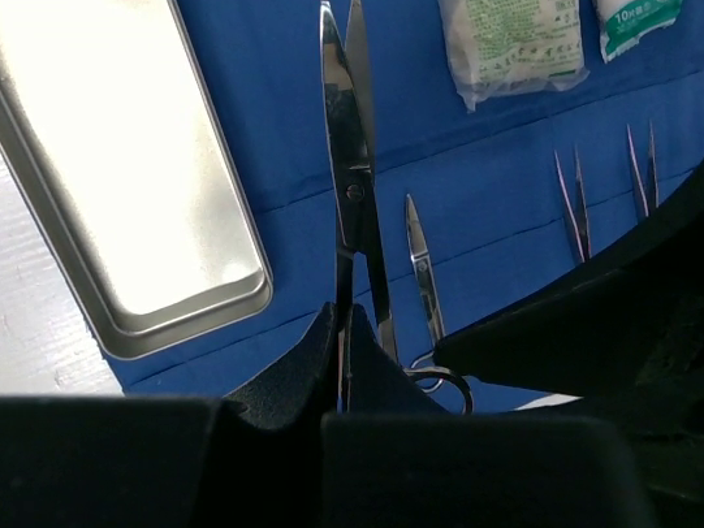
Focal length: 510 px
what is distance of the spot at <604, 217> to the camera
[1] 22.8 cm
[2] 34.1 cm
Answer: [2] 34.1 cm
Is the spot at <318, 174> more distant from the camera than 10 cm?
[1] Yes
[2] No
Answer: [1] Yes
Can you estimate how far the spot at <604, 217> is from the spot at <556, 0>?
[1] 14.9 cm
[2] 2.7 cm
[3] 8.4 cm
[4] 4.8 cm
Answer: [1] 14.9 cm
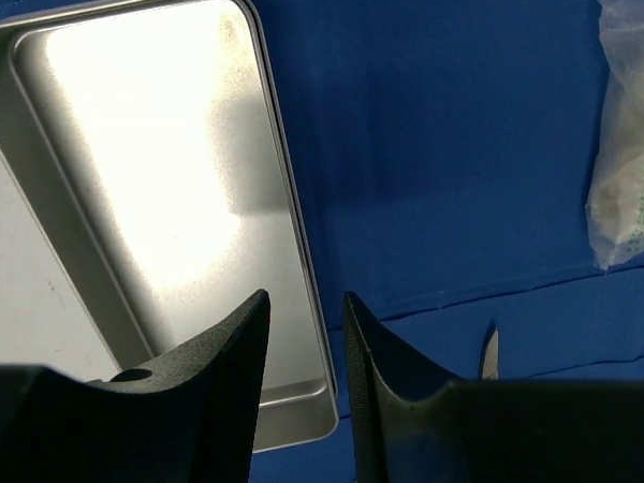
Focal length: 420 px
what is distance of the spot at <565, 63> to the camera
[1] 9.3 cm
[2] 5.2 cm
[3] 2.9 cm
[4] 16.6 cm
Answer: [4] 16.6 cm
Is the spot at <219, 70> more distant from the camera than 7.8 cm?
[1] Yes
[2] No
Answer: [1] Yes
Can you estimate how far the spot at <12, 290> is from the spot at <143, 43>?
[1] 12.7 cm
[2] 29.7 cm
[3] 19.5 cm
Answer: [1] 12.7 cm
